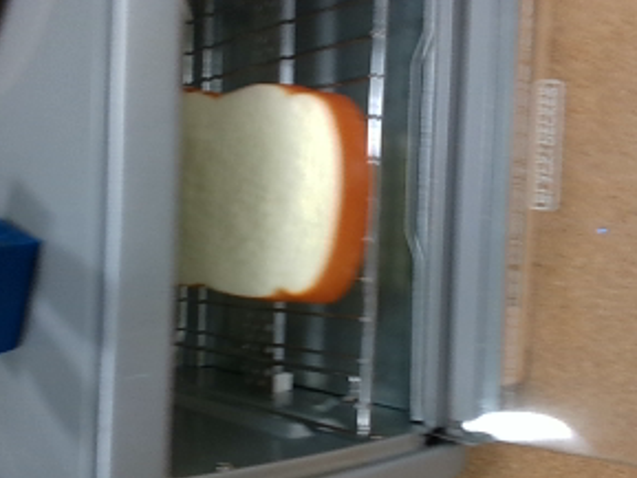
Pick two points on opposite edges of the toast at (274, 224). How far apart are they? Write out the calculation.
Real span ≈ 10.0 cm
Opposite edges: (274, 84), (274, 300)
Span in the image = 300 − 84 = 216 px
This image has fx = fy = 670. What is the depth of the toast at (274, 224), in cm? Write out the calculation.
Distance from the camera = focal length × real span ÷ span in the image = 670 × 10.0 ÷ 216 = 31.0 cm
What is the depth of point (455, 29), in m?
0.33
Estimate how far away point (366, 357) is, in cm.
29.7
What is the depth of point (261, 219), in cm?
31.5
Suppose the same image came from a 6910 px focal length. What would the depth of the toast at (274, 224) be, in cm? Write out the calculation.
Distance from the camera = focal length × real span ÷ span in the image = 6910 × 10.0 ÷ 216 = 319.9 cm
